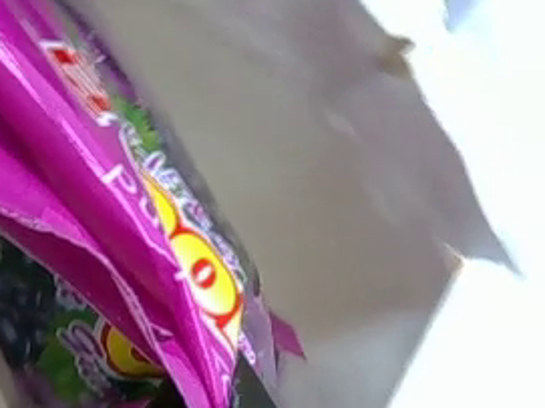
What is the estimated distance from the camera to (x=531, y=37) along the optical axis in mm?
732

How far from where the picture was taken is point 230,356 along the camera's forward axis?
0.388 feet

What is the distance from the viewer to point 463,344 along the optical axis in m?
0.640

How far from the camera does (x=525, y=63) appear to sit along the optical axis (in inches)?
28.98

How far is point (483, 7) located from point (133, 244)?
72.4 centimetres

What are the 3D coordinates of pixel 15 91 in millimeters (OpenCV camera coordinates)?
(-36, -16, 110)

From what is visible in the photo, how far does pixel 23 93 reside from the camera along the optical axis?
0.110 metres

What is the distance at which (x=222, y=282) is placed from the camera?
0.128 m

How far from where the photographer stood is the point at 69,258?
11.6cm

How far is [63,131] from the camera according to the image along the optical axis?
111 millimetres

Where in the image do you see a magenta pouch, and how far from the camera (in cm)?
[27, 139], 11.1 cm

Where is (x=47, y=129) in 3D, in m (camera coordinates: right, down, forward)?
(-0.032, -0.010, 0.111)
